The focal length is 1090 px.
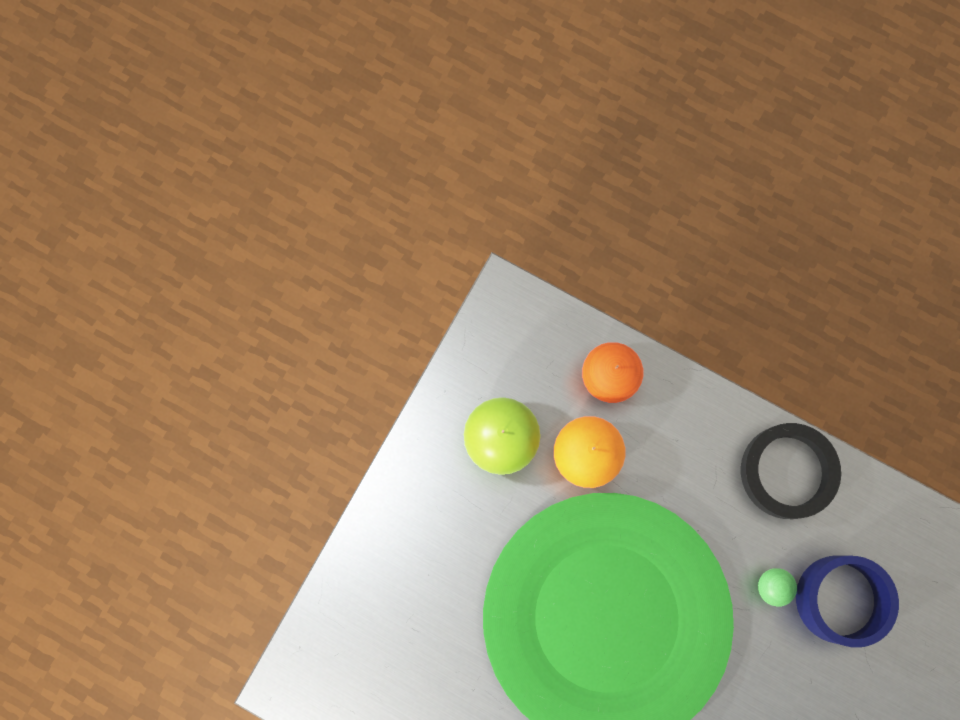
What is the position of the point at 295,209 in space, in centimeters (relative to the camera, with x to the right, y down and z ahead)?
(-34.1, -27.8, 202.2)

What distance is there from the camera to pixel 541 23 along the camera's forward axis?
2.089m

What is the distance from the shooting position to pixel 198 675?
73.87 inches

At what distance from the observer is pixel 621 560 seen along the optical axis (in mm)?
1180

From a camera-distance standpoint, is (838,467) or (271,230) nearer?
(838,467)

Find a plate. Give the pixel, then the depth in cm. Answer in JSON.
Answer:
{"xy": [608, 613], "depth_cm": 117.0}

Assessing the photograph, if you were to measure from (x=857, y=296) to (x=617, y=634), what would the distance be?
1076 mm

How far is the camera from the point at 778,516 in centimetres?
117.9

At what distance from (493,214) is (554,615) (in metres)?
1.013

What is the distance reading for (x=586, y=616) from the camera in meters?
1.169

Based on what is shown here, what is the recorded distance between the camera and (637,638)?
1.166 m

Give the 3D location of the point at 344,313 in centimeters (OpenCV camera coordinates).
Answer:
(-24.6, -8.5, 198.8)

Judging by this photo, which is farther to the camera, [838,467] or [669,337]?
[669,337]

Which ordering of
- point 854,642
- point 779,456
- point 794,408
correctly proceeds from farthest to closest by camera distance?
point 794,408 > point 779,456 > point 854,642

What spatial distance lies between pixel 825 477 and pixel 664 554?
195 millimetres

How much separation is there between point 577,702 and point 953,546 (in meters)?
0.443

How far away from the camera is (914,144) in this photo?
205.1 cm

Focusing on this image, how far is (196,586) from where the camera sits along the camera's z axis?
190.2 cm

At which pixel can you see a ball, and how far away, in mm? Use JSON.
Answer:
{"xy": [777, 587], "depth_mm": 1141}
